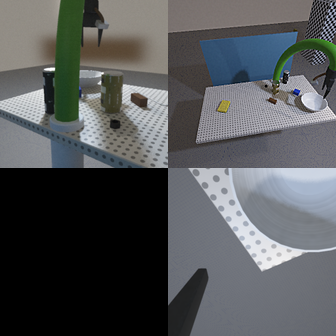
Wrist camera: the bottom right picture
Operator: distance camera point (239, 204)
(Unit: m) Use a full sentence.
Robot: In this image, the depth of point (239, 204) is roughly 0.22 m.
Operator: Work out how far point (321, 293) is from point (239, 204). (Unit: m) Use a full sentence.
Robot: The vector from point (321, 293) to point (239, 204) has a length of 1.17 m.
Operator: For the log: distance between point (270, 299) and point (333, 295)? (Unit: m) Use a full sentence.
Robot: The estimated distance from point (333, 295) to point (270, 299) is 0.40 m.
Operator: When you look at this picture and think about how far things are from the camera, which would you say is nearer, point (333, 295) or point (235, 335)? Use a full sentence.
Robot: When point (333, 295) and point (235, 335) are compared by distance to the camera, the closer is point (333, 295).
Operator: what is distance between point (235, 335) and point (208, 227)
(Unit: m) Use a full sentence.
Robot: A straight line from point (235, 335) to point (208, 227) would be 0.90 m long.
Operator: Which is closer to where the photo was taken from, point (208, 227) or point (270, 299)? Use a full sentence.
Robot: Of the two, point (208, 227) and point (270, 299), the one nearest the camera is point (208, 227).
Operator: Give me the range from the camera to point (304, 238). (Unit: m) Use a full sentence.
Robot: Seen from the camera, point (304, 238) lies at a depth of 0.26 m.
